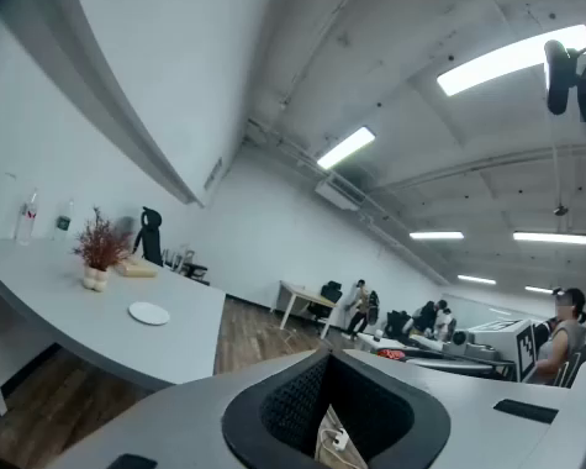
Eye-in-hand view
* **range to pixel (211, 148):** 222.2 centimeters
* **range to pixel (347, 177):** 387.9 centimeters
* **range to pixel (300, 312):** 401.0 centimeters
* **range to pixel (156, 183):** 162.1 centimeters
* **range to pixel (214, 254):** 353.5 centimeters
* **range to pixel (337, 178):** 346.0 centimeters
